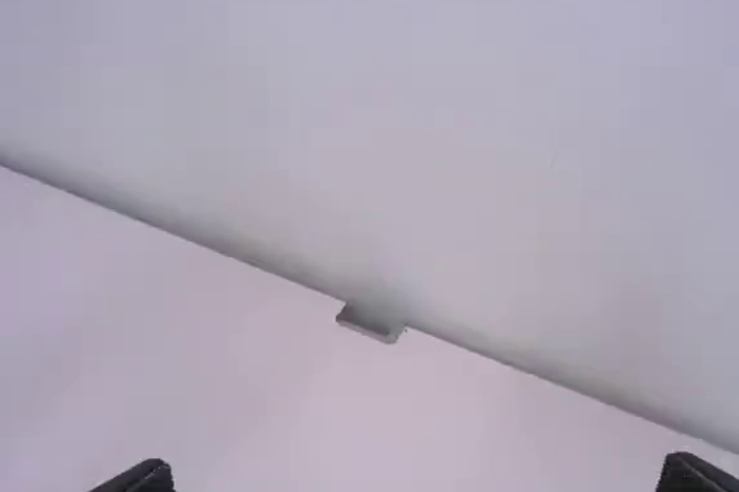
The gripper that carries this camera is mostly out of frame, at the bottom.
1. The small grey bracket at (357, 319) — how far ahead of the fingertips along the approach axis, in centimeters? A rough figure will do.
38 cm
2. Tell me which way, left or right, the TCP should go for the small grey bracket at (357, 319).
left
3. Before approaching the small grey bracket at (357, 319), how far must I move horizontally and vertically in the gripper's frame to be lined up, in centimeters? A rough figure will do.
left: 6 cm, down: 17 cm
